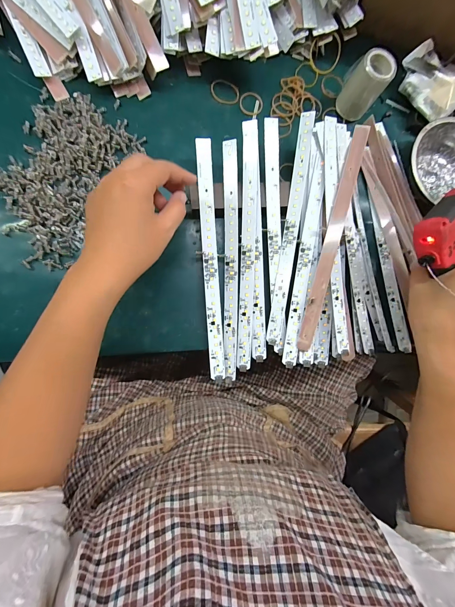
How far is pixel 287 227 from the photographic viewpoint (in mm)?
342

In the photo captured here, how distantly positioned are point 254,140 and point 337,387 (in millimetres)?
391

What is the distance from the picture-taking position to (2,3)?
31.9 centimetres

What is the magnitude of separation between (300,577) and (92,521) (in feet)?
0.516

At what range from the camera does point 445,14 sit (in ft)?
1.198

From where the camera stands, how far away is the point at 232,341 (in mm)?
337

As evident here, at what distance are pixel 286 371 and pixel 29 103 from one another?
0.505 metres

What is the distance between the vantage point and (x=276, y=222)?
343mm

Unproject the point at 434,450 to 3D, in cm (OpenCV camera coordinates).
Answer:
(22.2, 15.7, 29.3)

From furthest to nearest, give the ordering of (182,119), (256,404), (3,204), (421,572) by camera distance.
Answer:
(256,404) → (182,119) → (3,204) → (421,572)

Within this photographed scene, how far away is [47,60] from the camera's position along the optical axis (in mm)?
323

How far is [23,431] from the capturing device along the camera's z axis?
0.714 ft

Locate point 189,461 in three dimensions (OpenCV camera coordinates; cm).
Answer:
(-4.0, 16.6, 28.8)

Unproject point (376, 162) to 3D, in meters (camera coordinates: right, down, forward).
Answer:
(0.210, -0.198, 0.384)

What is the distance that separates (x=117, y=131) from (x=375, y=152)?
34.4 centimetres

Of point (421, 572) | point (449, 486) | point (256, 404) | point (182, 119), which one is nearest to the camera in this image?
point (421, 572)

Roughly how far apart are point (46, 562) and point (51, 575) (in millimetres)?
17

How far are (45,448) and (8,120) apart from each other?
1.181 ft

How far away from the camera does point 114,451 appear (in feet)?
1.294

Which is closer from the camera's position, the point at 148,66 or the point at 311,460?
the point at 148,66

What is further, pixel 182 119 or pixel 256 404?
pixel 256 404

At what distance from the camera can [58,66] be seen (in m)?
0.324

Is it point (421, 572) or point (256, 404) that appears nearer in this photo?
point (421, 572)
